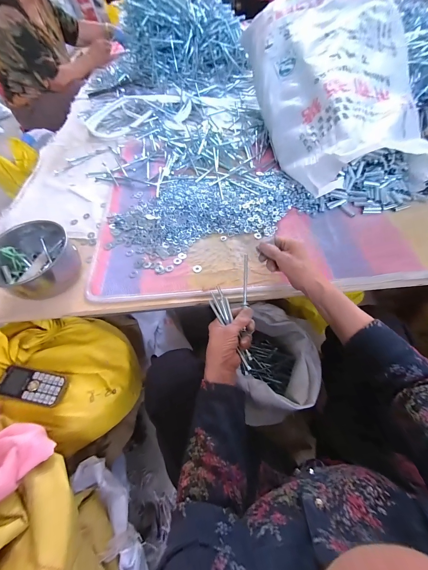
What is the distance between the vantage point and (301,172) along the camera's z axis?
0.571m

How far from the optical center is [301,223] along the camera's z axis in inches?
22.47

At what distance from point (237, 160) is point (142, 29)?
818 millimetres

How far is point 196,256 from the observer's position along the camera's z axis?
53.8 centimetres

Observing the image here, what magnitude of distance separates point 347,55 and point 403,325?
890mm

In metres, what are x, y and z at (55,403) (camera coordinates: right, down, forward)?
(-0.296, 0.223, 0.433)

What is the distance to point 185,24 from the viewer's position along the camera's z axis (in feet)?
3.258

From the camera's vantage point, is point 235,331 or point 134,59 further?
point 134,59

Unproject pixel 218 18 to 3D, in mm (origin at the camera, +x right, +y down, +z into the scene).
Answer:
(19, -1138, 987)

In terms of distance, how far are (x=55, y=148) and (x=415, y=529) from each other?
1.201 m

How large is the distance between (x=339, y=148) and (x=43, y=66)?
158.4 cm

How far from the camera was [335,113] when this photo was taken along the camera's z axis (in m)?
0.510

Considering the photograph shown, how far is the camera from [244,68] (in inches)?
40.99

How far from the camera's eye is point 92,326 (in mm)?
537

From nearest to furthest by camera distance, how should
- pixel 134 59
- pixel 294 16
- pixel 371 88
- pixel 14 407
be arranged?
pixel 14 407
pixel 371 88
pixel 294 16
pixel 134 59

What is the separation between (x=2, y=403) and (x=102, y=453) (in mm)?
220

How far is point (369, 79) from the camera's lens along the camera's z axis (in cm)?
56.8

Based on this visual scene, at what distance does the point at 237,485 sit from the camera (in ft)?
1.133

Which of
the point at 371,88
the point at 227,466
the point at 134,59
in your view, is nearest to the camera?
the point at 227,466

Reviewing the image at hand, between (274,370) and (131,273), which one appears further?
(274,370)

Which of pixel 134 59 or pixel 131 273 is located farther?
pixel 134 59

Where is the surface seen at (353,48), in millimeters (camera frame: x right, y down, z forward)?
(351, -594, 583)

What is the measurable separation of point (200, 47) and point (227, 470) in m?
1.484
